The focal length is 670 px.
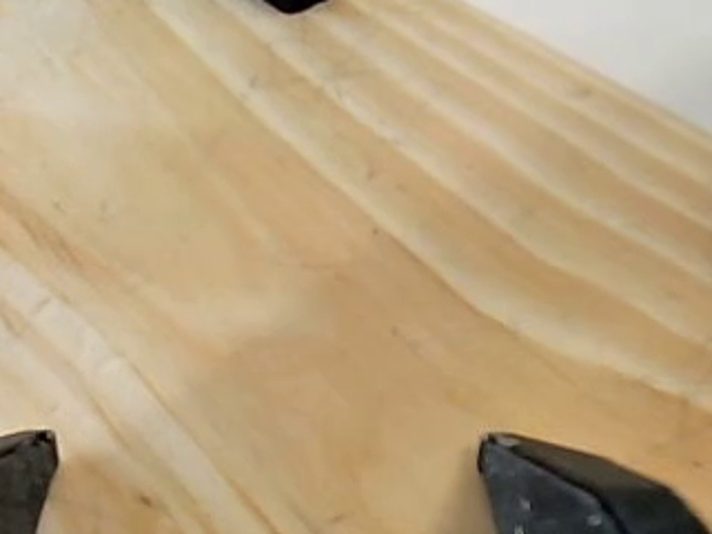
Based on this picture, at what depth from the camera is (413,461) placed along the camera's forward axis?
102mm

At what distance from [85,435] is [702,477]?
0.094m

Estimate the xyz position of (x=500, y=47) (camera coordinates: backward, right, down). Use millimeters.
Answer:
(-179, 33, -50)

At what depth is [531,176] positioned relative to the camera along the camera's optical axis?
0.477ft

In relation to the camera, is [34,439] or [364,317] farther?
[364,317]

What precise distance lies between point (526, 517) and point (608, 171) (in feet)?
0.275

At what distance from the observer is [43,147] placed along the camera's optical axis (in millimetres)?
130

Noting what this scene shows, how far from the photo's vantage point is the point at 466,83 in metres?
0.167

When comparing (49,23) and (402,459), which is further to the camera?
(49,23)

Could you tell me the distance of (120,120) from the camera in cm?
13.8

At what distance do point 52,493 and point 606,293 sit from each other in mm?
99

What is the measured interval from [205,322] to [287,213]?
0.029 m

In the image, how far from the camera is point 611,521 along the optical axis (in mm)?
68

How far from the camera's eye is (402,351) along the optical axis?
11.4 centimetres

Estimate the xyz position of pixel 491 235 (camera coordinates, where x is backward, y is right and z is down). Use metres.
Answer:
(-0.134, 0.025, -0.005)

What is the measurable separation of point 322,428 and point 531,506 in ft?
0.106

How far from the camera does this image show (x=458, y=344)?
0.384 feet

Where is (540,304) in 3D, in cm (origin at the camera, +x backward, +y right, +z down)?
(-12.5, 3.2, 0.7)

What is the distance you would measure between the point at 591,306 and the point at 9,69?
0.124 meters

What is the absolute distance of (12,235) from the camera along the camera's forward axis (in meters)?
0.116

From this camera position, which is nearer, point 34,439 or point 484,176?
point 34,439
